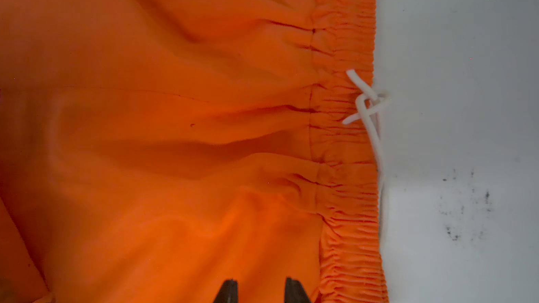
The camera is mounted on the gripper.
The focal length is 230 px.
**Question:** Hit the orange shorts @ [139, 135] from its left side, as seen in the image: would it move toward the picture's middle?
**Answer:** Yes

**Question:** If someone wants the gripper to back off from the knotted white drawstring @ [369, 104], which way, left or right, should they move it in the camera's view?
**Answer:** Left

